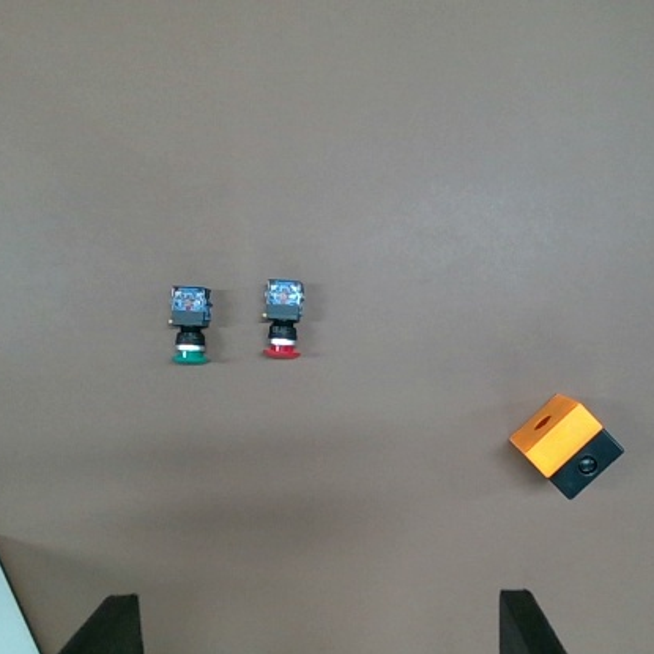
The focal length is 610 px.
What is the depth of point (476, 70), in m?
0.613
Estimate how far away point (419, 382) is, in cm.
65.1
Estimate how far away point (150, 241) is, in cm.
64.3
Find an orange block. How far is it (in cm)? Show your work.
Location: (552, 437)
Opposite edges: (530, 457), (584, 407)
Size in the image = sqrt((584 - 530)^2 + (457 - 407)^2) = 74 px
True size: about 7.0 cm
Distance = focal length * true size / size in the image = 610 * 7.0 / 74 = 57.7 cm
